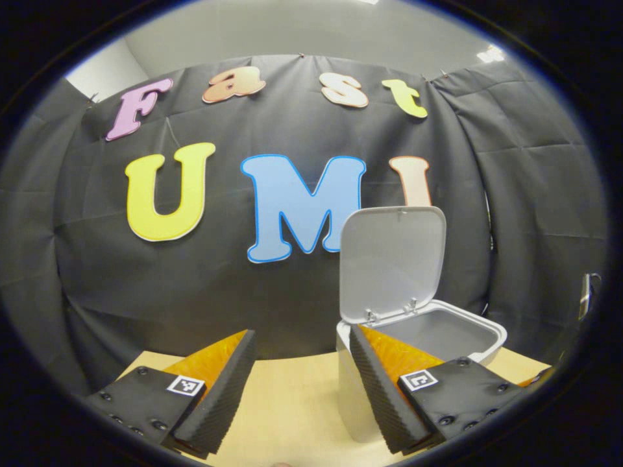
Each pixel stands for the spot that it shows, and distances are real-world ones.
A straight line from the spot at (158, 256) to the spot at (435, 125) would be 1324 mm long.
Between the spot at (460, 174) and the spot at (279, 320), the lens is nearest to the spot at (279, 320).
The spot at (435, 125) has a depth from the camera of 767 mm.
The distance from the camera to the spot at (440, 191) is 738 mm.
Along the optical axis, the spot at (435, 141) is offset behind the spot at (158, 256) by 235 mm.
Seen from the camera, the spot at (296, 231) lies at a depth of 608 mm.
